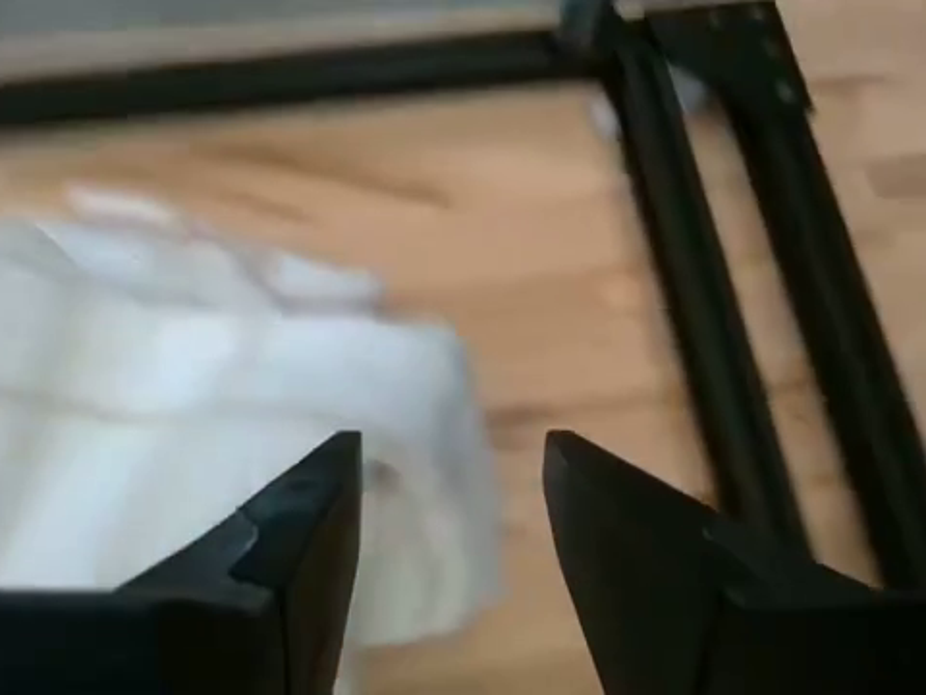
[request] Does the white towel at (0, 325) lie on the left-hand or right-hand side of the gripper?
[reply] Left.
[request] Sideways move to line up with the black frame rail at (728, 41), please. No need to be exact.
[reply] 13 cm to the right.
[request] Please estimate how far the black frame rail at (728, 41) lies ahead of the gripper tips along its pointing axis. No need to be exact.
[reply] Roughly 20 cm.
[request] How much more forward travel do the fingers need to be level with the white towel at (0, 325)? No need to be exact.
[reply] Roughly 13 cm.
